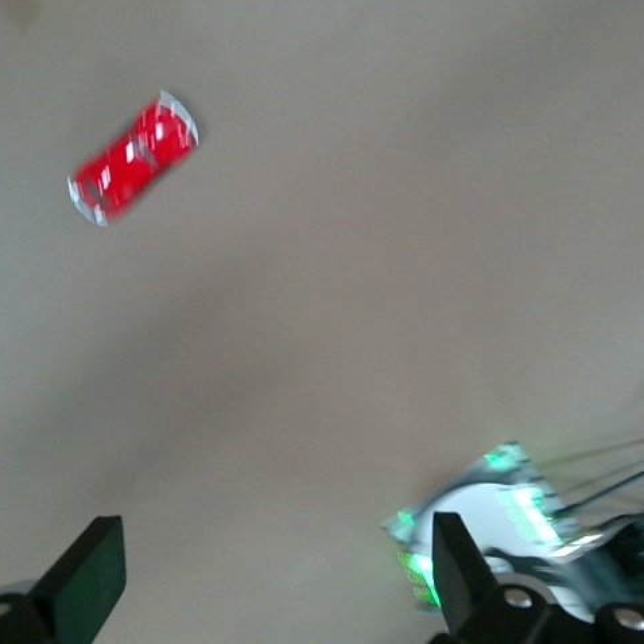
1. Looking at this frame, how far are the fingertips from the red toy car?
360mm
